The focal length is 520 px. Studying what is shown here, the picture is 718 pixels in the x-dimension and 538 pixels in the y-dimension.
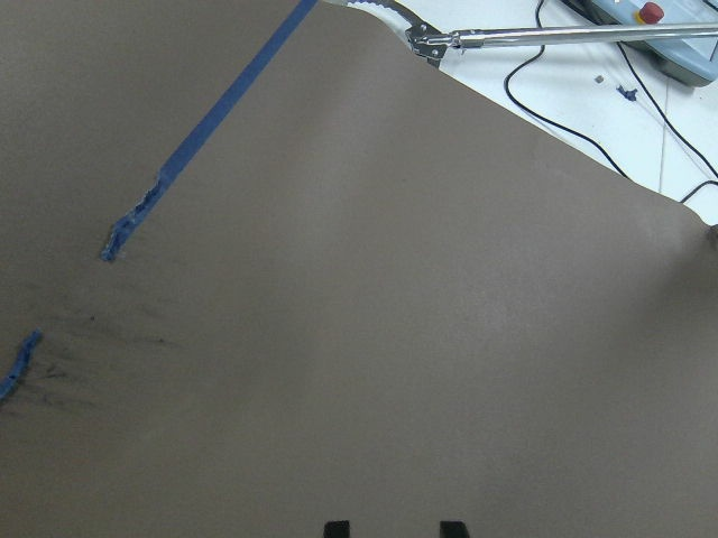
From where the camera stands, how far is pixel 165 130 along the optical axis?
0.977 feet

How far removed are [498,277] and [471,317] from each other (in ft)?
0.123

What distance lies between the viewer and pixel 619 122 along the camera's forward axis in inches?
24.84

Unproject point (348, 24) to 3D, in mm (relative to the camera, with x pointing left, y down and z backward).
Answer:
(8, -183, -385)

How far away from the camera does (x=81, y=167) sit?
10.71 inches

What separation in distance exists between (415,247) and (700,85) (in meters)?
0.628

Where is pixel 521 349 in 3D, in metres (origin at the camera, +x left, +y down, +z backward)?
(-0.097, 0.046, -0.313)

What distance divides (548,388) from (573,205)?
14.6 cm

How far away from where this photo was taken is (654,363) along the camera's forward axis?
0.342 meters

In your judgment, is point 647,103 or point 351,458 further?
point 647,103

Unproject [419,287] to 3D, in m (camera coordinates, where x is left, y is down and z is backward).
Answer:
(-0.035, 0.009, -0.308)

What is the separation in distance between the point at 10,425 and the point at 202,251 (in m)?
0.113

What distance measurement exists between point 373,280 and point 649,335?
0.198 metres

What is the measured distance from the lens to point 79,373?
0.757 feet

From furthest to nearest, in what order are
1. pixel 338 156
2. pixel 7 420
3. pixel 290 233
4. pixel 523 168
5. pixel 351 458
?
1. pixel 523 168
2. pixel 338 156
3. pixel 290 233
4. pixel 351 458
5. pixel 7 420

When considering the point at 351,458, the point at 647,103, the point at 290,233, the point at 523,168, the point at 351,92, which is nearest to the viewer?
the point at 351,458

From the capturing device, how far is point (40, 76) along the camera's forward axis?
0.941 feet

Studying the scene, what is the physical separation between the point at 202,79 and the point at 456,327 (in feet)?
0.709

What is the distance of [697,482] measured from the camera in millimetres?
313

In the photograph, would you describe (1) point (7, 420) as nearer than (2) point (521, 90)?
Yes

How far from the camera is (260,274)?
0.916 feet

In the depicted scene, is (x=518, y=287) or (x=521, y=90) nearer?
(x=518, y=287)

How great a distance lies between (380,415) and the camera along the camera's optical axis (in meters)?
0.267
